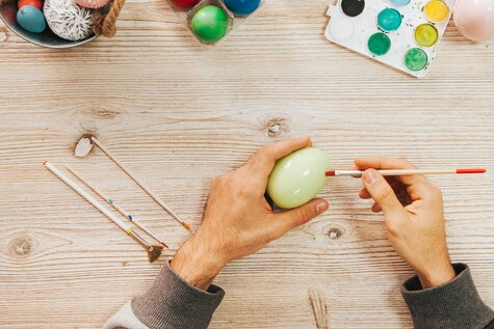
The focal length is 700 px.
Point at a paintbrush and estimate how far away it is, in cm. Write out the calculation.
Position in the image: (407, 172)
Endpoints: (326, 172), (484, 170)
Size in the image = √((484 - 326)² + (172 - 170)²) = 158 px
Physical size ≈ 17.3 cm
Distance = focal length · physical size / size in the image = 700 · 17.3 / 158 = 76.6 cm
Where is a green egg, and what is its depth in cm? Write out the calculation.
Position in the image: (297, 177)
Endpoints: (274, 201), (323, 153)
Size in the image = √((323 - 274)² + (201 - 153)²) = 69 px
Physical size ≈ 7.5 cm
Distance = focal length · physical size / size in the image = 700 · 7.5 / 69 = 76.1 cm
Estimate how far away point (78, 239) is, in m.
0.83
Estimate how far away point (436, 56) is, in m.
0.82
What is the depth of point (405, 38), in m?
0.82
